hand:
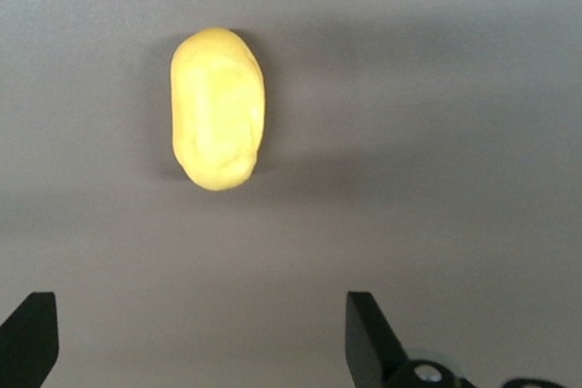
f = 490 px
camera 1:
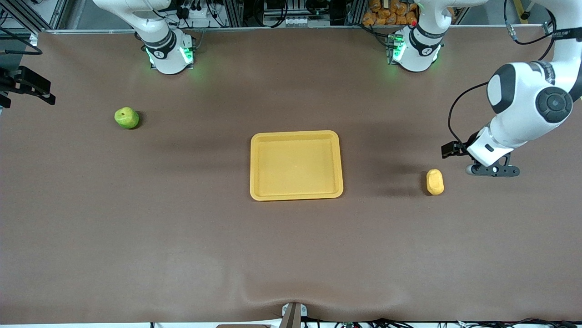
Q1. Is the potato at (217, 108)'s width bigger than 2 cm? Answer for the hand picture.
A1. Yes

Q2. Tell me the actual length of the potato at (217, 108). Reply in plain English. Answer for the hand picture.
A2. In real life, the potato at (217, 108) is about 9.2 cm long.

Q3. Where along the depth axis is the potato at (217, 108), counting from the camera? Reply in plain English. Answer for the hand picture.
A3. From where the picture was taken, the potato at (217, 108) is about 26.7 cm away.

